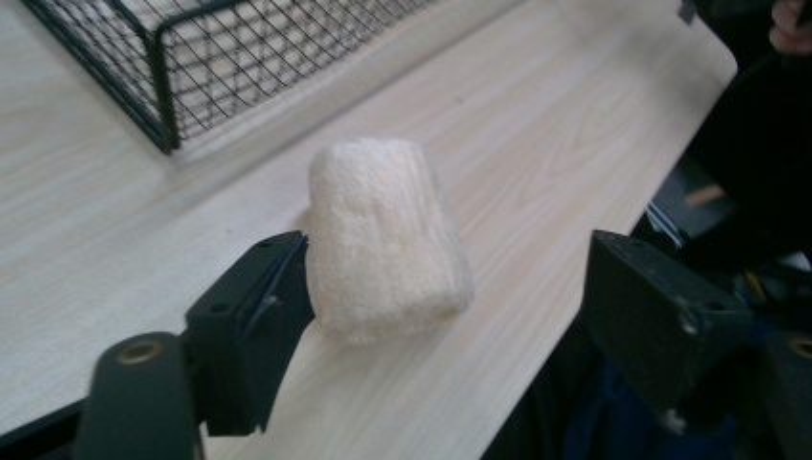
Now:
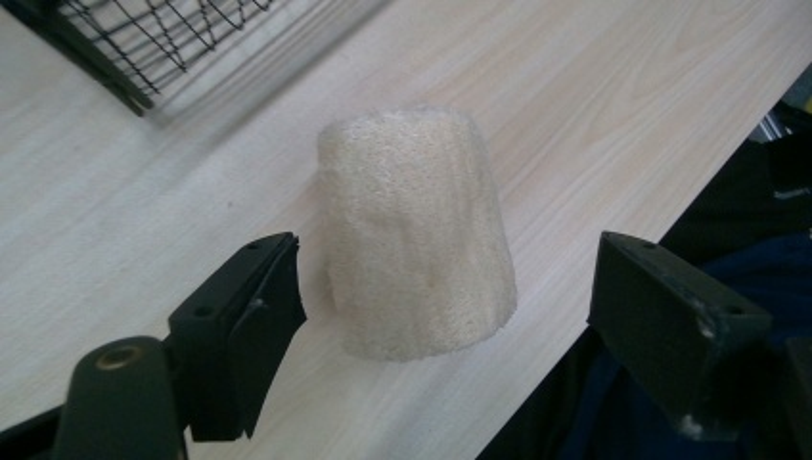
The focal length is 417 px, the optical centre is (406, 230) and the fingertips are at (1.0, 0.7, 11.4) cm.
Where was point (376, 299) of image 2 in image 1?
[356, 268]
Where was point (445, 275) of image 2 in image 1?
[412, 242]
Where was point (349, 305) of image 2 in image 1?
[333, 280]
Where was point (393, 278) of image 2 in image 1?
[370, 249]
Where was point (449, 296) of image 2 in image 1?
[416, 257]
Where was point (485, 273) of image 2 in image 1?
[443, 247]
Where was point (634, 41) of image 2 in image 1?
[544, 138]
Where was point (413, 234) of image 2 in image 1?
[385, 215]
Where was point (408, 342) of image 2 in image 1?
[384, 295]
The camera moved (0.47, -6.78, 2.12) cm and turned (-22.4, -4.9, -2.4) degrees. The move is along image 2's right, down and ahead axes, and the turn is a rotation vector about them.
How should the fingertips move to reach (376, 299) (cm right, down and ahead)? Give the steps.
Match in image 1: (356, 268)
Lens distortion: small
Corrected for the turn = (356, 268) rotated by (22.4, 4.9, 2.4) degrees = (393, 100)
Disparity in y = 100 - 299 = -199 px
Pixels from centre = 100 - 230 = -130 px
Depth = (focal length * move down - pixels from centre * move ahead) / disparity = (417 * (-6.78) - (-130) * 2.12) / (-199) = (-2827.26 - (-275.6)) / (-199) = -2551.66 / (-199) = 12.8 cm
Right of the camera = (x - centre x) * depth / focal length = (376 - 406) * 12.8 / 417 = -0.9 cm
Down from the camera = (y - centre y) * depth / focal length = (299 - 230) * 12.8 / 417 = 2.1 cm
From the fingertips = (right, down, depth) - fingertips = (-0.9, 2.1, 12.8) - (1.0, 0.7, 11.4) = (-1.9, 1.4, 1.4) cm
Between the fingers? maybe
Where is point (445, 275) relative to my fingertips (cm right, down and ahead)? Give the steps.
Match in image 1: (412, 242)
Lens distortion: small
Corrected for the turn = (412, 242) rotated by (22.4, 4.9, 2.4) degrees = (453, 73)
Disparity in y = 73 - 275 = -202 px
Pixels from centre = 73 - 230 = -157 px
Depth = (focal length * move down - pixels from centre * move ahead) / disparity = (417 * (-6.78) - (-157) * 2.12) / (-202) = (-2827.26 - (-332.84)) / (-202) = -2494.42 / (-202) = 12.3 cm
Right of the camera = (x - centre x) * depth / focal length = (445 - 406) * 12.3 / 417 = 1.2 cm
Down from the camera = (y - centre y) * depth / focal length = (275 - 230) * 12.3 / 417 = 1.3 cm
From the fingertips = (right, down, depth) - fingertips = (1.2, 1.3, 12.3) - (1.0, 0.7, 11.4) = (0.2, 0.6, 0.9) cm
Between the fingers? maybe
